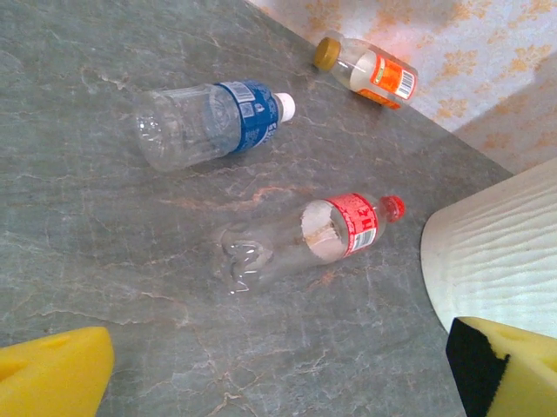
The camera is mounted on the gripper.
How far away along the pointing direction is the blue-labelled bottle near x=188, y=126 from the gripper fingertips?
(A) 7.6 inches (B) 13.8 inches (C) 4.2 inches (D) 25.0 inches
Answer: A
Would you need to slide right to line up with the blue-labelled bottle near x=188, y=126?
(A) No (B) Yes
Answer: A
